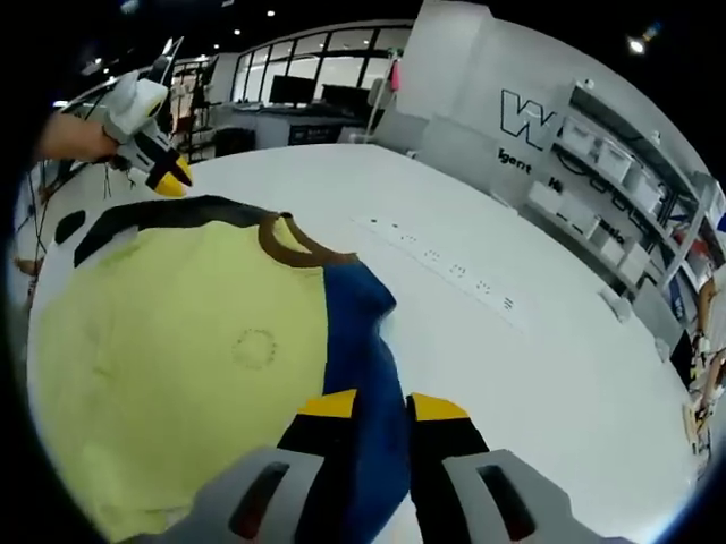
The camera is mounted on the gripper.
estimated depth of the blue sleeve located at (357, 329): 19 centimetres
estimated depth of the table located at (511, 363): 21 centimetres
estimated depth of the spot at (289, 309): 19 centimetres
estimated depth of the spot at (429, 314): 24 centimetres
estimated depth of the spot at (258, 341): 16 centimetres
estimated depth of the spot at (535, 449): 14 centimetres
distance from camera to the spot at (458, 227): 43 centimetres
measured distance the spot at (429, 314) to the blue sleeve located at (357, 329): 9 centimetres
